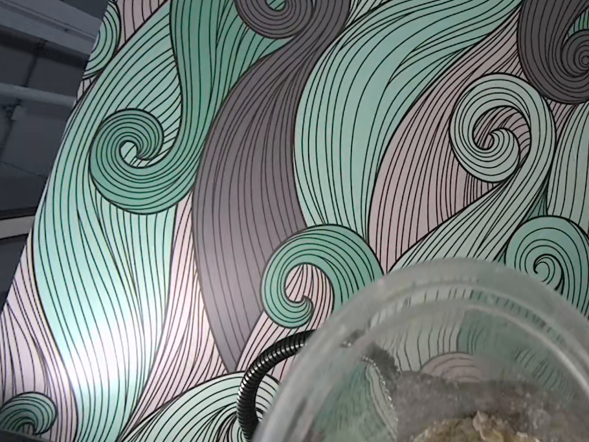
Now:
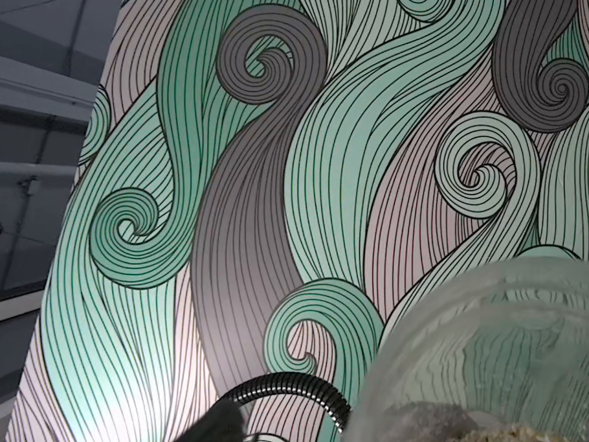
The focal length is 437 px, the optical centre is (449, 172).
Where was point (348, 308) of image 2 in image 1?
[349, 257]
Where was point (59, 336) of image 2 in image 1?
[51, 253]
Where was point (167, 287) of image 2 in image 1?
[167, 215]
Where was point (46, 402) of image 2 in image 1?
[34, 318]
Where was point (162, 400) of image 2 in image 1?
[154, 327]
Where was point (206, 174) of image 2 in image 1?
[216, 104]
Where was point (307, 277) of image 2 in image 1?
[310, 221]
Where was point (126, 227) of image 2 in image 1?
[129, 149]
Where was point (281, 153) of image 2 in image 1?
[295, 92]
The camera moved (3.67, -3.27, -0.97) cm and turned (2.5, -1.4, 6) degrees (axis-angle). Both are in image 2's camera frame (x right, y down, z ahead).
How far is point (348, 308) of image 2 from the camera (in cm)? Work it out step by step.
In image 1: (349, 257)
Lens distortion: small, but non-square pixels can throw off triangulation
Estimated depth ≈ 69.5 cm
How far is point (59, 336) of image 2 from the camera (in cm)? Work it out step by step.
In image 1: (51, 253)
Lens distortion: small, but non-square pixels can throw off triangulation
Estimated depth ≈ 66.4 cm
